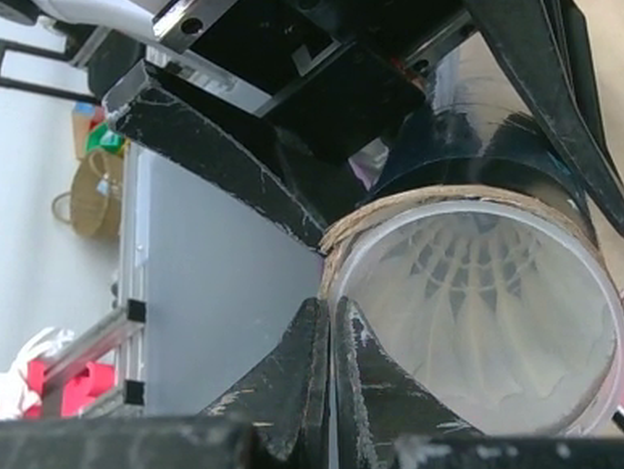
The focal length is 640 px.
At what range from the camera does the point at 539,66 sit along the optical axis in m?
0.16

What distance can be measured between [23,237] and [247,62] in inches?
100.94

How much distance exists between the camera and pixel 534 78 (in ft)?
0.52

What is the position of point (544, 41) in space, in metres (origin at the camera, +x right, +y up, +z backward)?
(0.058, 0.048, -0.156)

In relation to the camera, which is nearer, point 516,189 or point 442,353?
point 516,189

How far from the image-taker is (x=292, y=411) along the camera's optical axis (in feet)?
0.26

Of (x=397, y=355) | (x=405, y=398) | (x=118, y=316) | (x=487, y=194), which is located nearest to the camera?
(x=405, y=398)

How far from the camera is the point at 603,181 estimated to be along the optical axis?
0.17m

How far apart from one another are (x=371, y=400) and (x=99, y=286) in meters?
2.71

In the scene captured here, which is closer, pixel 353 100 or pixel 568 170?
pixel 568 170

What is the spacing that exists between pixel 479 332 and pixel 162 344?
66.8 cm

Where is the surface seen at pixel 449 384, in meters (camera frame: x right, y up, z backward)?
(0.036, -0.039, -0.164)

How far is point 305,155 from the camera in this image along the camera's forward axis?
211mm

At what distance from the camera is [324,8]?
6.98 inches

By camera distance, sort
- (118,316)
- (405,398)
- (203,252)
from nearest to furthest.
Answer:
1. (405,398)
2. (203,252)
3. (118,316)

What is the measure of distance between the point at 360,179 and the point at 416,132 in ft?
0.17

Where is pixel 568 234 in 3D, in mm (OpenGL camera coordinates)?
(53, 0, -129)

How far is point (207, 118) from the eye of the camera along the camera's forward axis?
0.18m

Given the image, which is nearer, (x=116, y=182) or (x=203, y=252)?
(x=203, y=252)

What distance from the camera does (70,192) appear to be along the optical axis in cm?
263.0

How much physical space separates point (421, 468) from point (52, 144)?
9.591ft

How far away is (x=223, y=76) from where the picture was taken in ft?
0.71

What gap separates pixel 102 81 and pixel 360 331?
1.85 m
